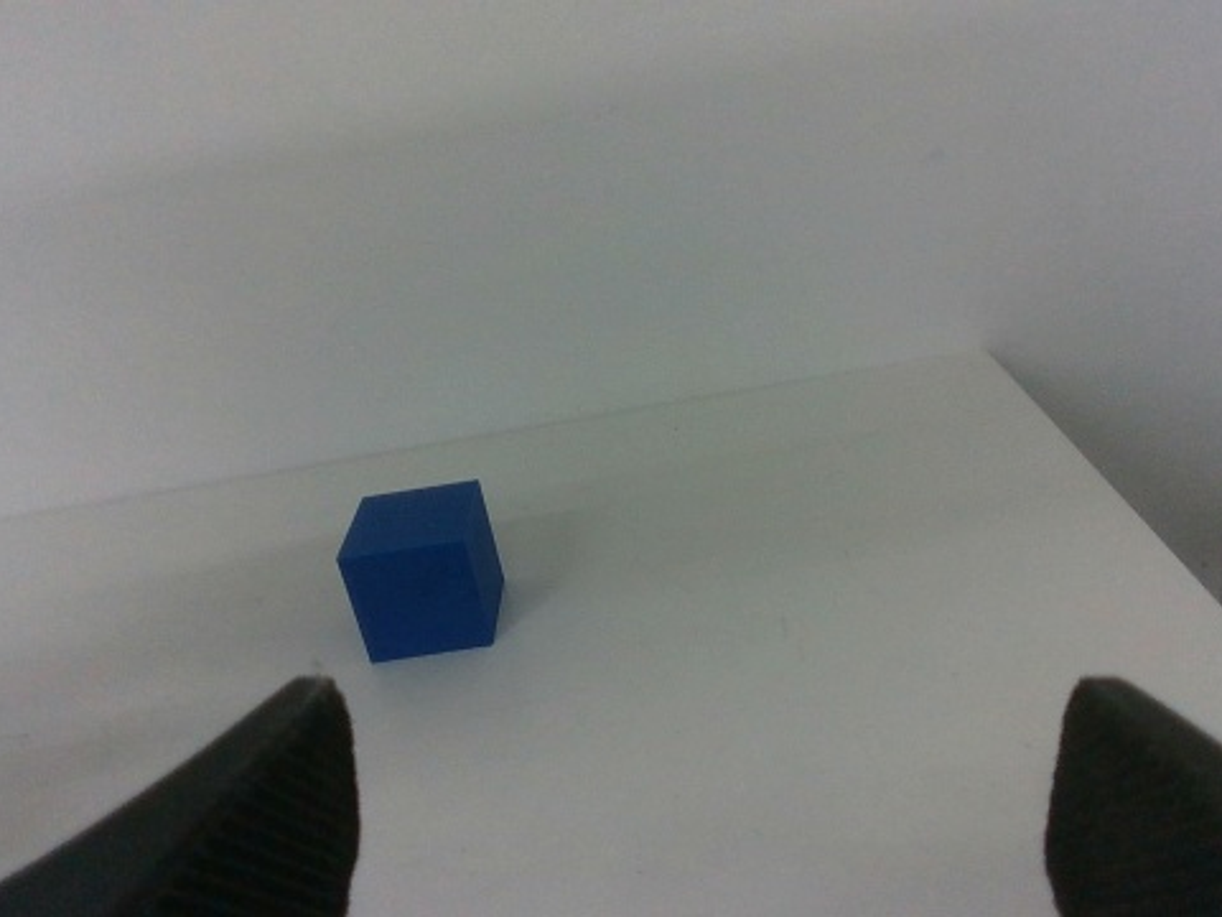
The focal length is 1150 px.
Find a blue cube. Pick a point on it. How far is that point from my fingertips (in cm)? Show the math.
Where the fingertips would meet: pixel (706, 763), depth ≈ 11.9 cm
Blue cube: pixel (421, 571), depth ≈ 44.6 cm
Forward = object depth − fingertip depth = 44.6 − 11.9 = 32.7 cm
Right of the fingertips ≈ -9.2 cm
Down from the fingertips ≈ 1.3 cm
Straight-line distance = √(forward² + right² + down²) = √(32.7² + (-9.2)² + 1.3²) = 34.0 cm
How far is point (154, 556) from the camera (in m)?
0.590
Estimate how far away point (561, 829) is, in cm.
37.2
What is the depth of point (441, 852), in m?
0.370
